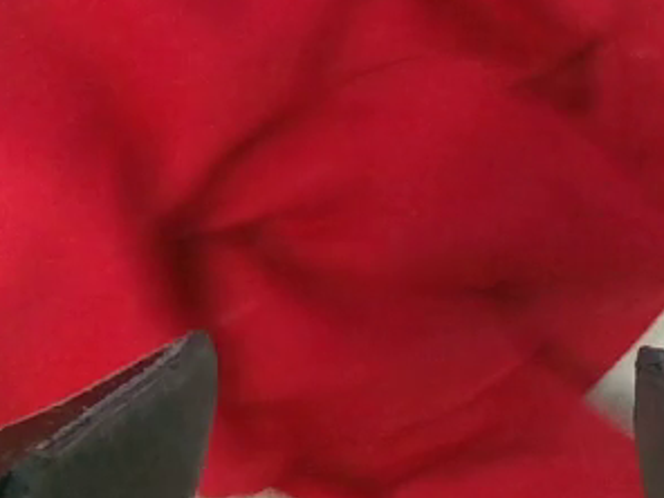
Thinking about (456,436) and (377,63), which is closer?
(377,63)

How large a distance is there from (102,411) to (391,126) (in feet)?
0.458

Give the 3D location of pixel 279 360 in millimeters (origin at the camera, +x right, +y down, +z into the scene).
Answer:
(-14, 30, 242)

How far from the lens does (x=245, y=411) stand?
24.4 cm

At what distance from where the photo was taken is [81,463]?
0.102 meters

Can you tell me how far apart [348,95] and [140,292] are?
0.242 feet

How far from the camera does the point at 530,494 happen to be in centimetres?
24.3

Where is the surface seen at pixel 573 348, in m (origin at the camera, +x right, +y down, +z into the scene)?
(0.076, 0.032, 0.270)

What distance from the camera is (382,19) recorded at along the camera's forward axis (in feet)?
0.764

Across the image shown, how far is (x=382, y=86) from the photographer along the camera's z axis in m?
0.235

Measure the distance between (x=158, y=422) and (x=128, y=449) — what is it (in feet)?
0.036

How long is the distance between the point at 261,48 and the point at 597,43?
103 millimetres

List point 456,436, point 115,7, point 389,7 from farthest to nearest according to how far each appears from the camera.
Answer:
1. point 456,436
2. point 389,7
3. point 115,7

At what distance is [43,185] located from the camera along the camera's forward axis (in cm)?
20.8

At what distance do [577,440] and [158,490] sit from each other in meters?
0.156

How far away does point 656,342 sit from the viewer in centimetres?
28.0

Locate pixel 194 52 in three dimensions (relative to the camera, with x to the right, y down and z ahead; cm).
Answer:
(-3.2, -4.7, 21.6)

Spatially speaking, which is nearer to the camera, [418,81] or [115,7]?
[115,7]

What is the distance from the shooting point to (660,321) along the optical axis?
0.280m

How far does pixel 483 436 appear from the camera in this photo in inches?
10.07

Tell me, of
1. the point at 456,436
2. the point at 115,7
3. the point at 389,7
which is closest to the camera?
the point at 115,7

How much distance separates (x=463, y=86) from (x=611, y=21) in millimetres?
62

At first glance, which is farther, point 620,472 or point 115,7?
point 620,472
